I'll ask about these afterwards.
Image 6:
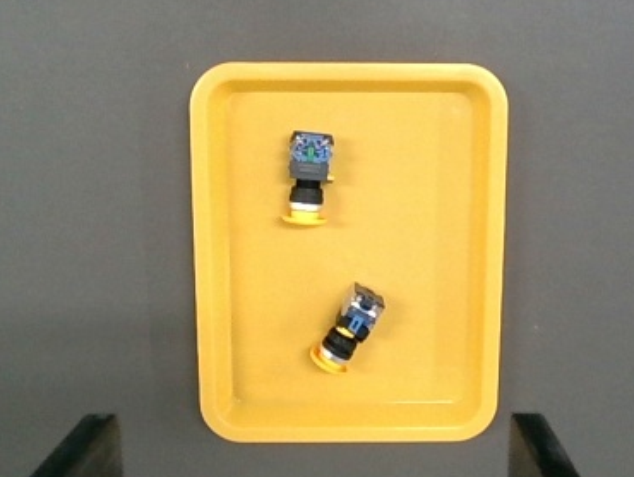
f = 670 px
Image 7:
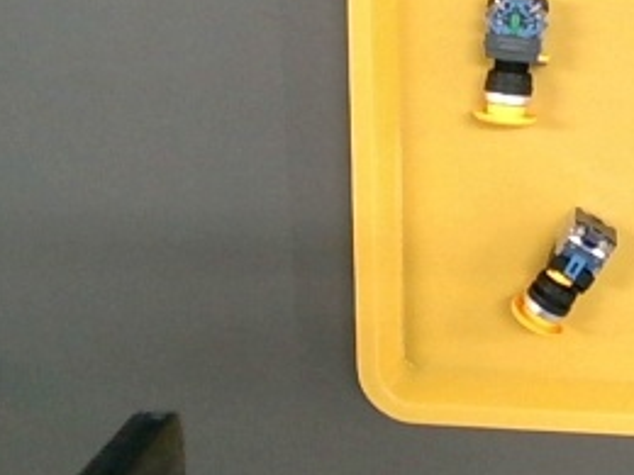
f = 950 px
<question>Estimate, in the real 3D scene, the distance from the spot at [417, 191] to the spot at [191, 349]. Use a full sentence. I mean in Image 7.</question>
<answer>The direct distance between the spot at [417, 191] and the spot at [191, 349] works out to 19.9 cm.</answer>
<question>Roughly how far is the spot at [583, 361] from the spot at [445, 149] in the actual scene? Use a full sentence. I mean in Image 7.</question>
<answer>The spot at [583, 361] and the spot at [445, 149] are 16.7 cm apart.</answer>
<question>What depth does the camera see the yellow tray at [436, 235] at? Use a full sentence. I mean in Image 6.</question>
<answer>Relative to the camera, the yellow tray at [436, 235] sits at a depth of 59.4 cm.</answer>
